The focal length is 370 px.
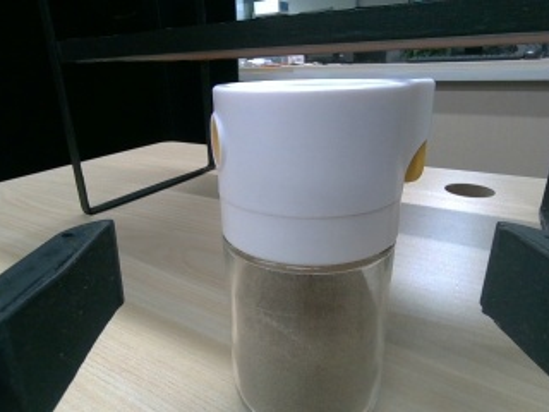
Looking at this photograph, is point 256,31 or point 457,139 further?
point 457,139

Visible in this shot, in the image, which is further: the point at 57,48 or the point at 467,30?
the point at 57,48

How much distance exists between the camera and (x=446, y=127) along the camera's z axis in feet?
5.129

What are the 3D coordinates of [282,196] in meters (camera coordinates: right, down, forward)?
(0.002, -0.003, 0.118)

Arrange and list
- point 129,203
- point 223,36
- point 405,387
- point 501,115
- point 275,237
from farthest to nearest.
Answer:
1. point 501,115
2. point 129,203
3. point 223,36
4. point 405,387
5. point 275,237

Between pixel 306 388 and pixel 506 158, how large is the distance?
1629mm

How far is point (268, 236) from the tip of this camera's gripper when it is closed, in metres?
0.016

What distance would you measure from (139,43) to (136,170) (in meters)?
0.293

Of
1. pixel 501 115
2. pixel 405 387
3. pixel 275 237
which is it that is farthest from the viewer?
pixel 501 115

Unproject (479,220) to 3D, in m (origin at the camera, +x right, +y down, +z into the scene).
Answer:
(0.205, 0.015, 0.377)

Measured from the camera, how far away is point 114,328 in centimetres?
22.9

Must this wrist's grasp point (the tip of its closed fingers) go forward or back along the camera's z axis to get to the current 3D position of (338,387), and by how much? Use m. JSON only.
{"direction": "forward", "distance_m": 0.039}

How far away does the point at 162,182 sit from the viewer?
0.488 metres

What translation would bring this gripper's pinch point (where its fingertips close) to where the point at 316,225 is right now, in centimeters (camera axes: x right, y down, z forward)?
(0.8, 0.0, 0.8)

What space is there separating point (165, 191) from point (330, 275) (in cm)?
38.6

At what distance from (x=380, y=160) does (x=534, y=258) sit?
51mm

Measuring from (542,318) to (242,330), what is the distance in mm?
108

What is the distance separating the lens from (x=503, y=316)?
86 mm

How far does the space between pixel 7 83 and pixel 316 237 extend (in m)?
1.232

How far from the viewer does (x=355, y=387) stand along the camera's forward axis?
15.6 centimetres

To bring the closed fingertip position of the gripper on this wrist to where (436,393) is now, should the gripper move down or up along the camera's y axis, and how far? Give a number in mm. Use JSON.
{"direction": "down", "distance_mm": 86}

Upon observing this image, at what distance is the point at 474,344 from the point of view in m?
0.217

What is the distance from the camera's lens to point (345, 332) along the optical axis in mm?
141

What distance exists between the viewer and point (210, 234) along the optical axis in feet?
1.165

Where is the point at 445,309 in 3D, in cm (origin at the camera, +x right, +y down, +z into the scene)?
(11.2, 6.8, 24.7)

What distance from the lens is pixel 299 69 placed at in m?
1.732
